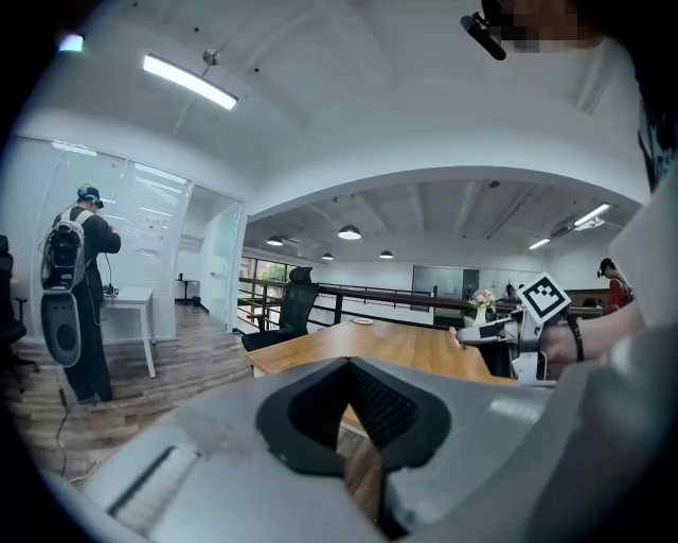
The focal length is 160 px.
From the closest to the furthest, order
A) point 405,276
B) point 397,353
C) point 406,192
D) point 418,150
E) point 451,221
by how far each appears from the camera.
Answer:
point 397,353 < point 418,150 < point 406,192 < point 451,221 < point 405,276

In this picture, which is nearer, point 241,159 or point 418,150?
point 418,150

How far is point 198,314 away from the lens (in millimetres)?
2967

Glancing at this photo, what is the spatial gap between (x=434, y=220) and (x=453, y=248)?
5.077 feet

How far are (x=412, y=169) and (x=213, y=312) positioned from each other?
3953 millimetres

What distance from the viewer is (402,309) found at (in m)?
6.300

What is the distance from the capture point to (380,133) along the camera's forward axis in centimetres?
145.1

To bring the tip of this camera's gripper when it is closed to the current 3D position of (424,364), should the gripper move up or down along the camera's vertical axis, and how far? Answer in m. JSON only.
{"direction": "down", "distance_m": 0.305}

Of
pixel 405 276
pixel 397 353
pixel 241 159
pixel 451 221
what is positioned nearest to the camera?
pixel 397 353

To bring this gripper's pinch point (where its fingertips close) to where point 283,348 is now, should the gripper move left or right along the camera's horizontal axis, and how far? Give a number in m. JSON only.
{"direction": "left", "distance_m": 0.261}

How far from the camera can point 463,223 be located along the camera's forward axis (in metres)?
4.470

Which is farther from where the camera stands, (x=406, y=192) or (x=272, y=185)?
(x=406, y=192)

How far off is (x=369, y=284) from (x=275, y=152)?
232.11 inches

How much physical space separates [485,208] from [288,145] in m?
5.094

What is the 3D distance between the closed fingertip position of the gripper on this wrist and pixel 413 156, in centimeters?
178.5

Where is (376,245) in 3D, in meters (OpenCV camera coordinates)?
(1.493, -1.345, 6.921)

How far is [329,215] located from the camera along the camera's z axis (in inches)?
213.06

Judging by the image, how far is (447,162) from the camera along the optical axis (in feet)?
3.568

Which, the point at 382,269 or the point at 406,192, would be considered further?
the point at 382,269

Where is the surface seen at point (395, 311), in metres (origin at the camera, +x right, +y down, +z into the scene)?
(2.208, 1.487, 6.425)

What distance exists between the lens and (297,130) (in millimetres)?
2069

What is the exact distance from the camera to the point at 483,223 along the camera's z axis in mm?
4103

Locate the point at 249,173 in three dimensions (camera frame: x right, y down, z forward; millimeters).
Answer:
(-1767, -1941, 2465)

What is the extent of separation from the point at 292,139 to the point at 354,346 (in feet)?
10.766

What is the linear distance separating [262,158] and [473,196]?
492.7cm

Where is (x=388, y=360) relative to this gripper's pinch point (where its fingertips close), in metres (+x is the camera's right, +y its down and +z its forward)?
(0.178, 0.293, 0.490)

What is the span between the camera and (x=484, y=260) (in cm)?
483.8
